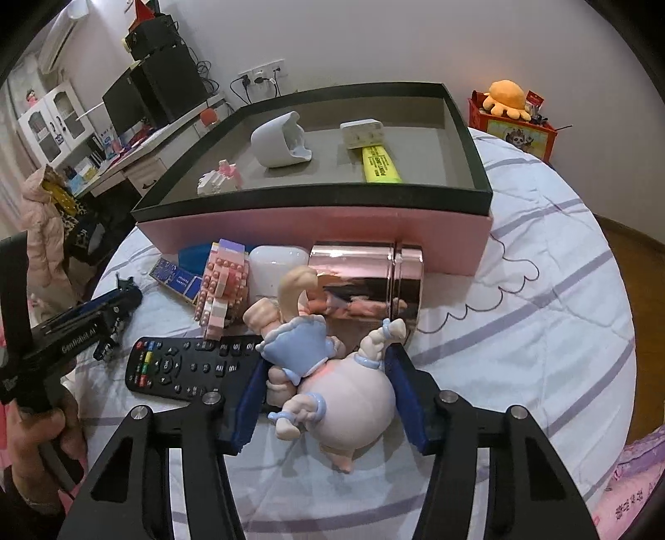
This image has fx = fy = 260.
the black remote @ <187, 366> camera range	5 in.
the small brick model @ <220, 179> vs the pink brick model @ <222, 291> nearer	The pink brick model.
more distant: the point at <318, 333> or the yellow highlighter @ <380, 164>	The yellow highlighter @ <380, 164>.
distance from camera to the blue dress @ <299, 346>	4 in.
